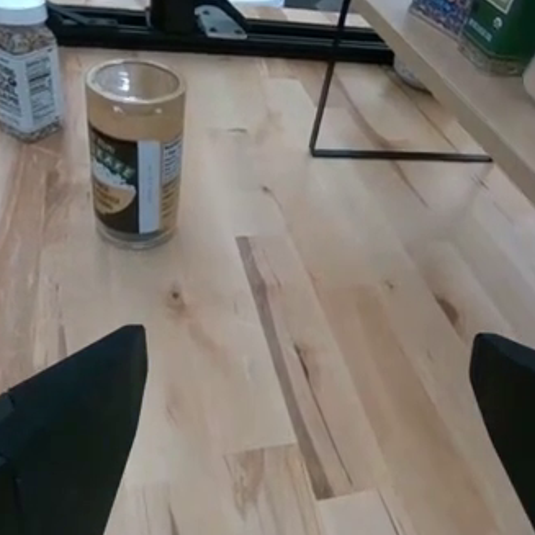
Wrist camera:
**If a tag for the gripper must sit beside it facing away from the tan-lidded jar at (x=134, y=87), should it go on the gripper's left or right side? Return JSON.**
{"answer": "right"}

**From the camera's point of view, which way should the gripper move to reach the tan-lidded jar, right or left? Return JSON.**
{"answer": "left"}

